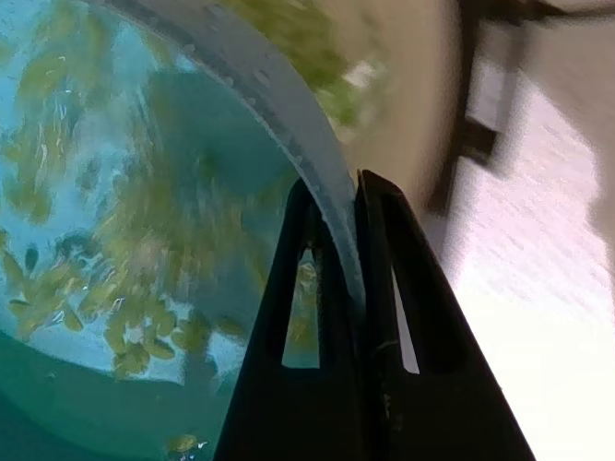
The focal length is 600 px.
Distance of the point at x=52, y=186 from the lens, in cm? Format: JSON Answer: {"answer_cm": 16.4}
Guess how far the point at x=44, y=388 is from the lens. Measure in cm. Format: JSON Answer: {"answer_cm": 17.4}
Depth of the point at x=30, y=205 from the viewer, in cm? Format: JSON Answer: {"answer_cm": 16.6}
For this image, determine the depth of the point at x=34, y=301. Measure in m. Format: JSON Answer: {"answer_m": 0.172}
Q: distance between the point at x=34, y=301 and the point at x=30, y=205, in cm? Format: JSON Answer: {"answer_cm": 2.9}
